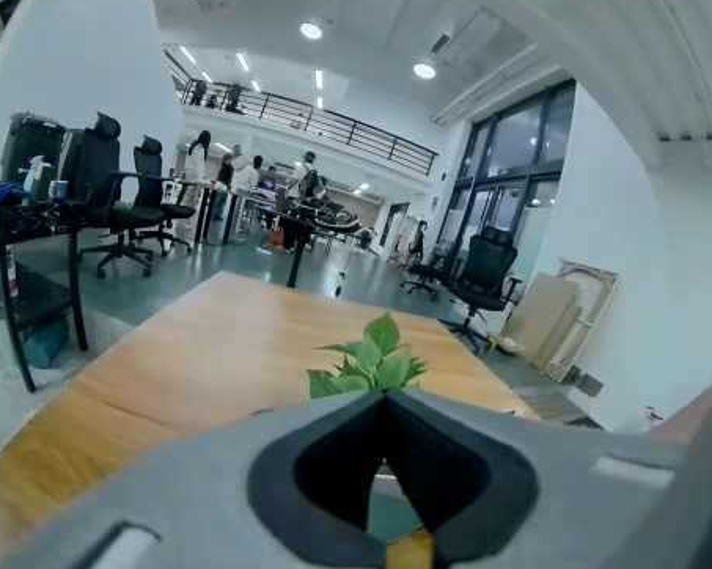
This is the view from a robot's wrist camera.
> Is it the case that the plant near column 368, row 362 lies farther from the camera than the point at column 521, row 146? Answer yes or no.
No.
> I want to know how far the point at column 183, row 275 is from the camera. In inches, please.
Roughly 76 in.
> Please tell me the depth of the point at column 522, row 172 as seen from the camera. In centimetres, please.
Roughly 335 cm.
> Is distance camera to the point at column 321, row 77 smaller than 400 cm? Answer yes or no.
No.
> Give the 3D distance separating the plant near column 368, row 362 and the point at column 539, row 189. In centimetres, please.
Roughly 448 cm.
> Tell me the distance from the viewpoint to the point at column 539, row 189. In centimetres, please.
Roughly 311 cm.
